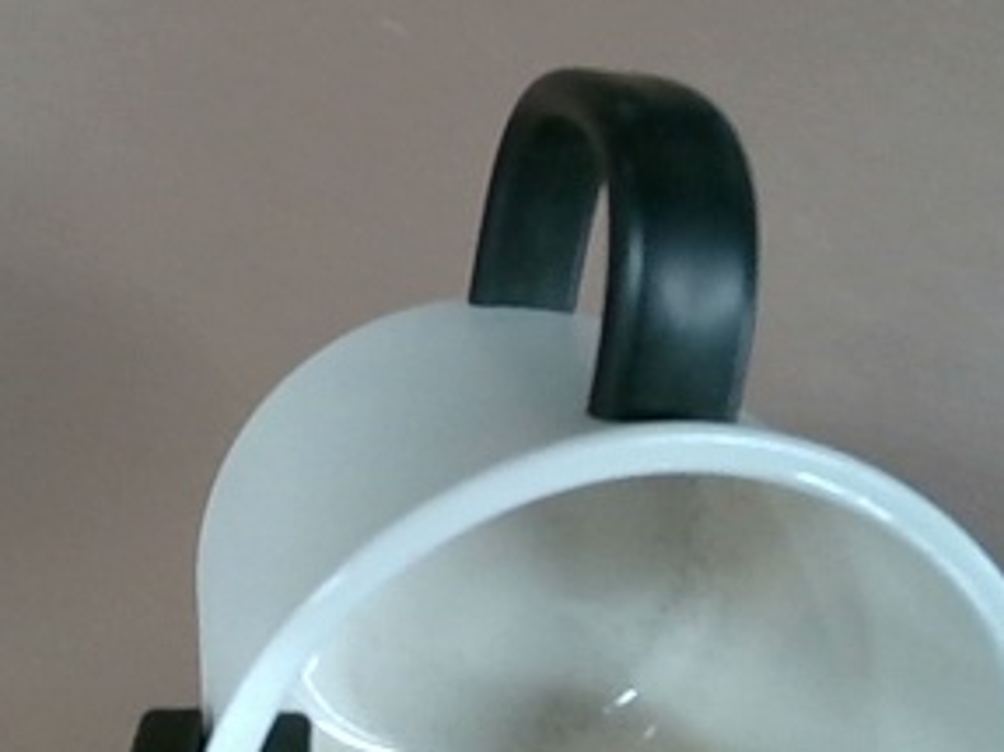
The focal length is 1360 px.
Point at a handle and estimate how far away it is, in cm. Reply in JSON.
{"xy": [631, 134], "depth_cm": 14.1}
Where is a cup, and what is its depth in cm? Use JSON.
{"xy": [631, 652], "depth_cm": 21.5}
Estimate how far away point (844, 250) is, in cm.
43.5
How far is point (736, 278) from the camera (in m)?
0.14
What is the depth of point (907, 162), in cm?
43.4
